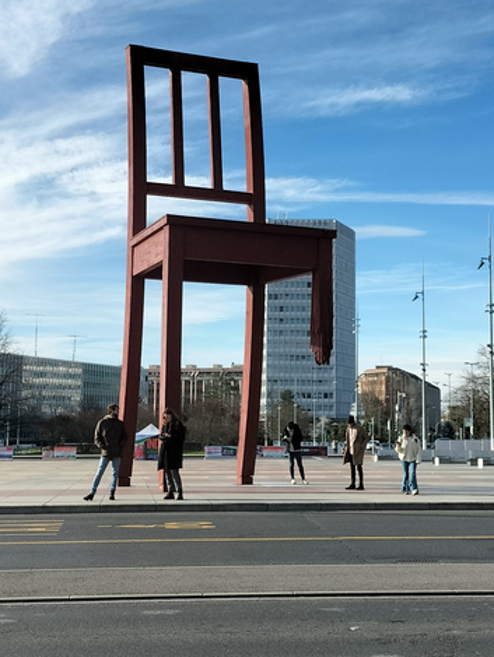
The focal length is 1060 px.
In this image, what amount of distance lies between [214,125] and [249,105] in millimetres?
1181

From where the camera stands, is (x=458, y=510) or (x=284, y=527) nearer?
(x=284, y=527)

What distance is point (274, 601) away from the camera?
9.62m

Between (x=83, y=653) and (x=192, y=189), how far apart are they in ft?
51.2

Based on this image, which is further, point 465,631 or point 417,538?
point 417,538

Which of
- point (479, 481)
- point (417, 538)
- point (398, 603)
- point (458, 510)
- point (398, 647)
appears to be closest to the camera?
point (398, 647)

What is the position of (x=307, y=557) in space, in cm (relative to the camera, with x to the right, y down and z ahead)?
(71, 268, 1265)

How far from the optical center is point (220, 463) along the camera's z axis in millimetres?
45352

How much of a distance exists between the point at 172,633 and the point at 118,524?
8.12 m

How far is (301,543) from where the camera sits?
46.2ft

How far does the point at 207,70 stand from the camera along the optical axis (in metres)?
23.1

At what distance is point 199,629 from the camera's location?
844 cm

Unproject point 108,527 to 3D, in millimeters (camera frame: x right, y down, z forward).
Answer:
(-2043, 2929, 15883)

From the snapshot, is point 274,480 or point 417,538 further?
point 274,480

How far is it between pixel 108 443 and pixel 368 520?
5767 millimetres

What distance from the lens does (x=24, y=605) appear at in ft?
31.1

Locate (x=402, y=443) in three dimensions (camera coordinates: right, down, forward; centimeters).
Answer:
(331, 244, 2264)

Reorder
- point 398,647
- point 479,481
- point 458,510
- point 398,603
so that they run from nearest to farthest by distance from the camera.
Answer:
point 398,647 < point 398,603 < point 458,510 < point 479,481

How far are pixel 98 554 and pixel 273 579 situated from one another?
9.16ft

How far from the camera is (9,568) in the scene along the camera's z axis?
11704 mm

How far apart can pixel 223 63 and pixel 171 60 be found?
45.4 inches

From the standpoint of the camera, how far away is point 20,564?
12025 millimetres

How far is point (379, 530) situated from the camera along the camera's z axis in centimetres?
1569
